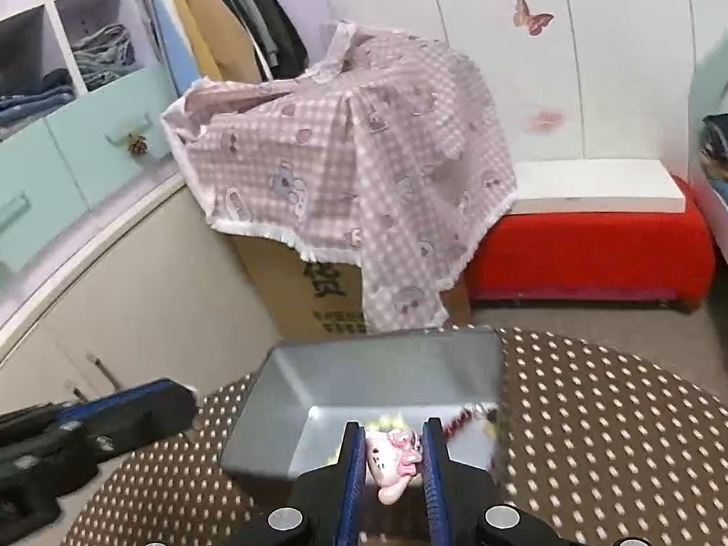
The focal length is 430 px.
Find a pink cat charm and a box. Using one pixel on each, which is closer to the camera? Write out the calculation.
Pink cat charm: pixel (391, 451), depth ≈ 13.2 cm
Box: pixel (314, 301), depth ≈ 104.9 cm
Compare the depths: 13.2 < 104.9
Closer to the camera: pink cat charm
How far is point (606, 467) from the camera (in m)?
0.216
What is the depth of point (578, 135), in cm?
121.2
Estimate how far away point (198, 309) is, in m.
0.925
